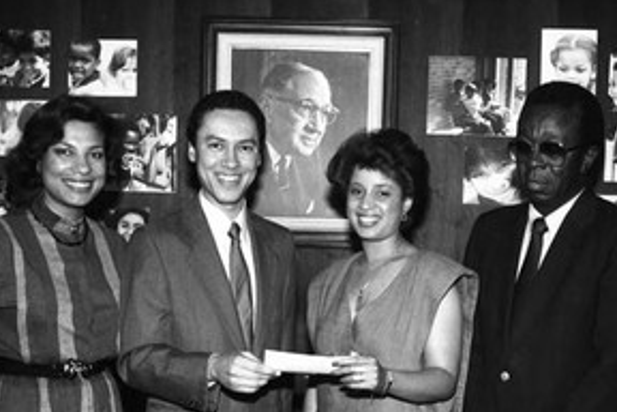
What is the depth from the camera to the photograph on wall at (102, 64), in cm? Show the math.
Edges: (67, 68), (137, 68)
Physical size parallel to the image plane ≈ 33.6 cm
Size in the image = 137 - 67 = 70 px
Focal length ≈ 780 px
Depth = focal length · physical size / size in the image = 780 · 33.6 / 70 = 374.4 cm
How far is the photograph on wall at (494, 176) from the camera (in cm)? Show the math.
Edges: (491, 139), (491, 206)
Physical size parallel to the image plane ≈ 32.2 cm
Size in the image = 206 - 139 = 67 px
Depth = focal length · physical size / size in the image = 780 · 32.2 / 67 = 374.9 cm
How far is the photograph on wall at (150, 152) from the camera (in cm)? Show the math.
Edges: (145, 113), (145, 193)
Physical size parallel to the image plane ≈ 38.5 cm
Size in the image = 193 - 113 = 80 px
Depth = focal length · physical size / size in the image = 780 · 38.5 / 80 = 375.4 cm
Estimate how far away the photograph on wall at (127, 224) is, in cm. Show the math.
Edges: (118, 236), (148, 209)
Physical size parallel to the image plane ≈ 19.4 cm
Size in the image = √((148 - 118)² + (236 - 209)²) = 40 px
Depth = focal length · physical size / size in the image = 780 · 19.4 / 40 = 378.3 cm
